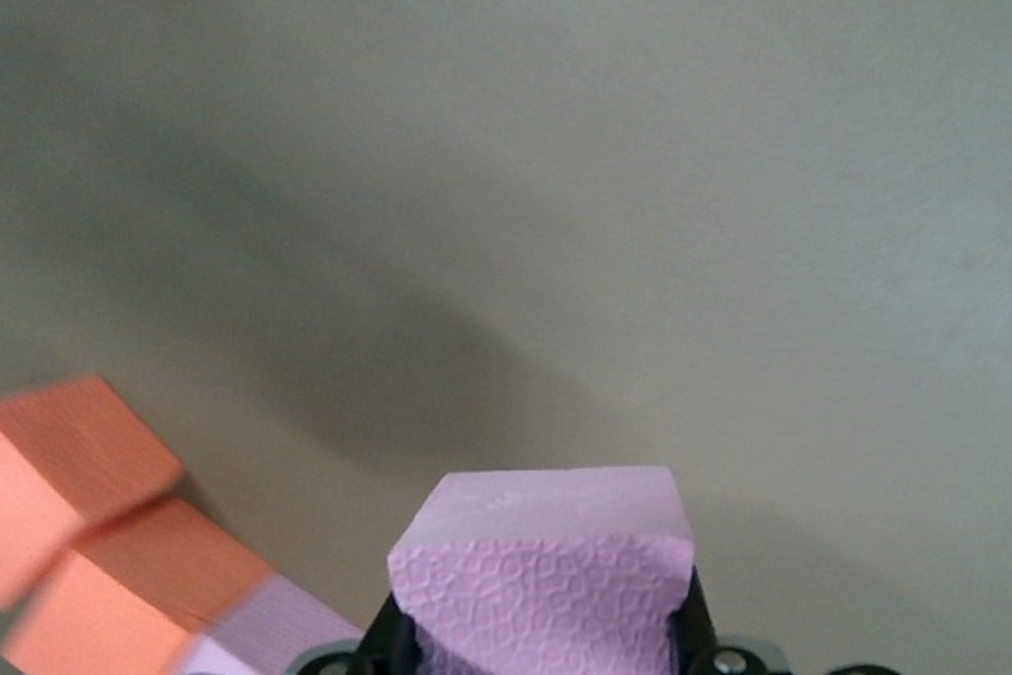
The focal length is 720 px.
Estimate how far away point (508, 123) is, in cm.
29.6
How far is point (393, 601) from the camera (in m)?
0.137
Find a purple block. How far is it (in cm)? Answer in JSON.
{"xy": [542, 581], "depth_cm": 12.9}
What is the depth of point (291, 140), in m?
0.308
